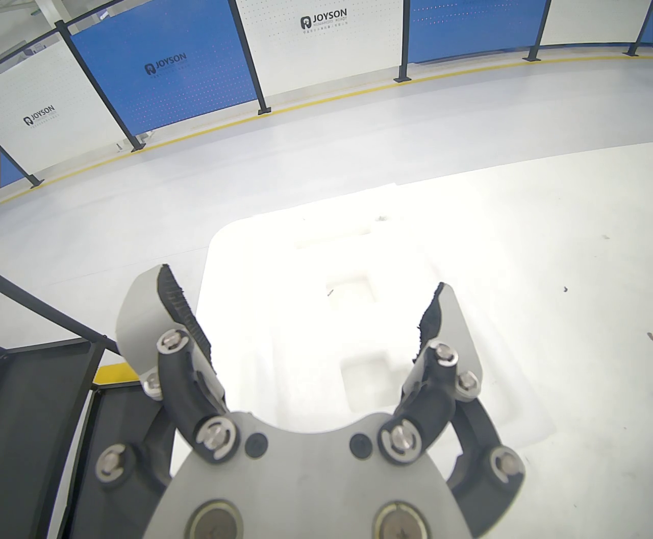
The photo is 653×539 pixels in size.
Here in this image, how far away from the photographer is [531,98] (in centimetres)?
173.9

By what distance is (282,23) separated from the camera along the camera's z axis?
188.1cm

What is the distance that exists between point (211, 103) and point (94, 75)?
101.4 centimetres

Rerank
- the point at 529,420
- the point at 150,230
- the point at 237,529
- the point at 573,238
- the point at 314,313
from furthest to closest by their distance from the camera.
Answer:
the point at 150,230 > the point at 573,238 > the point at 314,313 > the point at 529,420 > the point at 237,529

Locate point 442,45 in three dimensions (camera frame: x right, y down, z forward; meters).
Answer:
(1.225, -2.145, 2.134)

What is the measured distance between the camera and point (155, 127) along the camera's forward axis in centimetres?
237.4

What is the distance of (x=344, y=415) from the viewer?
18.3 cm

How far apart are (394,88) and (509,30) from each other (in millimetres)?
1269

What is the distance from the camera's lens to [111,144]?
2.425 metres

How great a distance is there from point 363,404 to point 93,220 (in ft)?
7.700

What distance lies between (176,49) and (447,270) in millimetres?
2830

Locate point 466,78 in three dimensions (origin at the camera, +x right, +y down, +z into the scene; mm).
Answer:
(1423, -1798, 2117)

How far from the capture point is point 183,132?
2518 millimetres

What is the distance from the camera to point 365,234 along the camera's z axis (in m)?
0.293

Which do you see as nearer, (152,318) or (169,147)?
(152,318)

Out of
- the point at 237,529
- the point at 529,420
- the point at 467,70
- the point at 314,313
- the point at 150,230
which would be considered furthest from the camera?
the point at 467,70

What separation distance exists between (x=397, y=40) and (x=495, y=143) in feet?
4.773

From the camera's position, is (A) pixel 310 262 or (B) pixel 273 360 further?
(A) pixel 310 262

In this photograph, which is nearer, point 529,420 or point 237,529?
point 237,529

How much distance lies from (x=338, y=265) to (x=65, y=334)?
4.941 ft

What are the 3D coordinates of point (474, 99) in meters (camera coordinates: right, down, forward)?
(1.304, -1.392, 1.850)

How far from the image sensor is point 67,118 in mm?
2096

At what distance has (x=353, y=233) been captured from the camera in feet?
0.979
